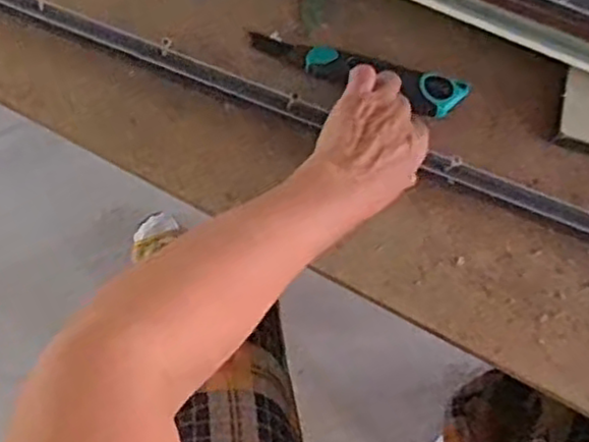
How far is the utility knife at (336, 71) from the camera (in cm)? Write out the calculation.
Edges: (248, 39), (461, 102)
True span parallel to the image plane ≈ 19.2 cm
Span in the image = sqrt((461 - 248)^2 + (102 - 39)^2) = 222 px
Focal length ≈ 730 px
Distance = focal length * true span / span in the image = 730 * 19.2 / 222 = 63.1 cm
